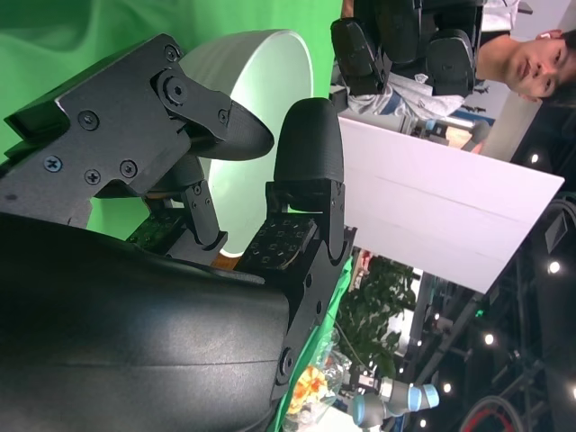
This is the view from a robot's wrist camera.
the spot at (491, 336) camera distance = 4.4 m.
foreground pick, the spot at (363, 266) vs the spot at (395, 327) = The spot at (363, 266).
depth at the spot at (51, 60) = 0.2 m.
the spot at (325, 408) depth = 1.0 m.
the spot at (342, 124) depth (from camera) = 2.4 m.
